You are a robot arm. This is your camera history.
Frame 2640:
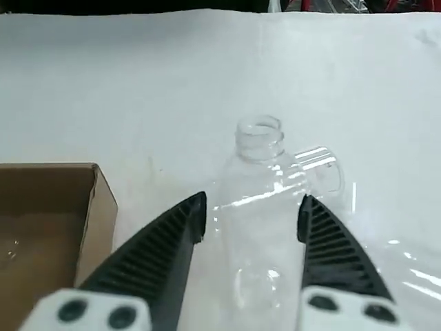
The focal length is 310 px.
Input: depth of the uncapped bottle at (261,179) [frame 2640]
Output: It's about 235 mm away.
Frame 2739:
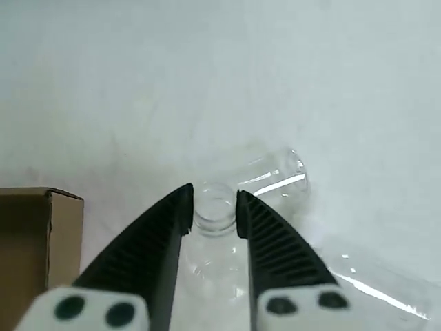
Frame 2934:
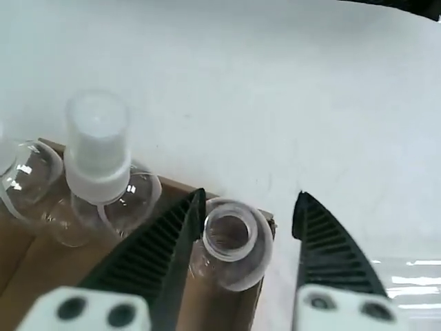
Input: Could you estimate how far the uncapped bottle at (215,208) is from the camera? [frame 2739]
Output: The depth is 216 mm.
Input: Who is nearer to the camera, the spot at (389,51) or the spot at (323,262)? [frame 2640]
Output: The spot at (323,262), I think.
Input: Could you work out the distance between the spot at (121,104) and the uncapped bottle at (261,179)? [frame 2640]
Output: Roughly 143 mm.
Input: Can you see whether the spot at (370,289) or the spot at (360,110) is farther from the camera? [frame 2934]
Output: The more distant is the spot at (360,110).
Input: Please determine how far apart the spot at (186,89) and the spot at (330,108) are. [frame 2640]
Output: About 133 mm.
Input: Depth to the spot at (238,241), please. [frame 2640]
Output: 209 mm from the camera.
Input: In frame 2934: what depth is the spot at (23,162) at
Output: Close to 139 mm.
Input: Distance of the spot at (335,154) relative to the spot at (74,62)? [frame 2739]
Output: About 205 mm, straight-line.
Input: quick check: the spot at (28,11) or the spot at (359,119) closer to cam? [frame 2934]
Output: The spot at (359,119), I think.
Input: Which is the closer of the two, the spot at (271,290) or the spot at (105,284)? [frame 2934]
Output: The spot at (105,284), it seems.
